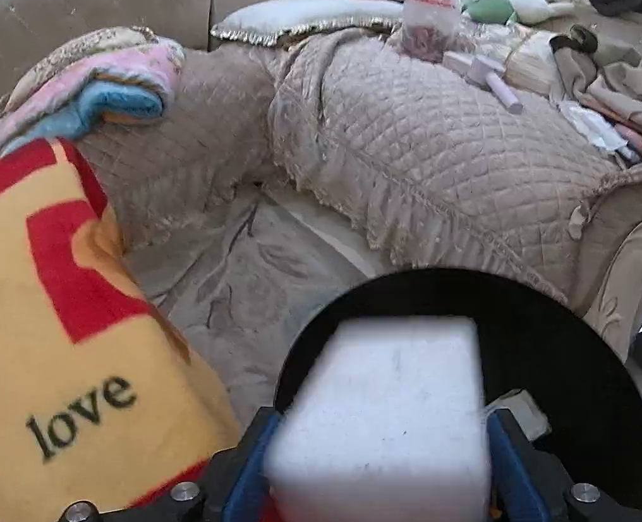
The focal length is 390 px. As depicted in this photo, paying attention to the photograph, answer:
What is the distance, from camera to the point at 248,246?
38.71 inches

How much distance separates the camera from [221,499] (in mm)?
71

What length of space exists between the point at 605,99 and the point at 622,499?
877 millimetres

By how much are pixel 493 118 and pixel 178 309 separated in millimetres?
757

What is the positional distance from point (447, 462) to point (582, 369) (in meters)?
0.183

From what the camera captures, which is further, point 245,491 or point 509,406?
point 509,406

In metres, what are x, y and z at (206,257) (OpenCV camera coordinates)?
(-0.291, -0.015, 0.962)

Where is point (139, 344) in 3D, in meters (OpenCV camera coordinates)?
(-0.087, 0.036, 0.168)

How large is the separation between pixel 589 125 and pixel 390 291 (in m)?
0.723

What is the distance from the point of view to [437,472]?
7.5 cm

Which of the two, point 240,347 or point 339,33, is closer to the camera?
point 240,347

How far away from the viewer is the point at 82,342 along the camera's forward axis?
6.43 inches

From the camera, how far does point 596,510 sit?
0.051m

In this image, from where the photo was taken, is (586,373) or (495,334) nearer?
(586,373)

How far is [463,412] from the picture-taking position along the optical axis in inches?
3.64

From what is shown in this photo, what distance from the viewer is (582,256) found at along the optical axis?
49.9 cm

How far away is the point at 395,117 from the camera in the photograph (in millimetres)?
730

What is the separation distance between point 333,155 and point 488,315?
2.470ft

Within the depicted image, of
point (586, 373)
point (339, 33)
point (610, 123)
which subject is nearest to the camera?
point (586, 373)

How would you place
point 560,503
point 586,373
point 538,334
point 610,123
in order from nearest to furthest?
1. point 560,503
2. point 586,373
3. point 538,334
4. point 610,123

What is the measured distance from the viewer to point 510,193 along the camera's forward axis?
0.557 m

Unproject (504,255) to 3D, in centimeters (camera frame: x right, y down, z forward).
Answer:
(29.5, -1.5, 58.3)

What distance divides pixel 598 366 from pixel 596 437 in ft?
0.154
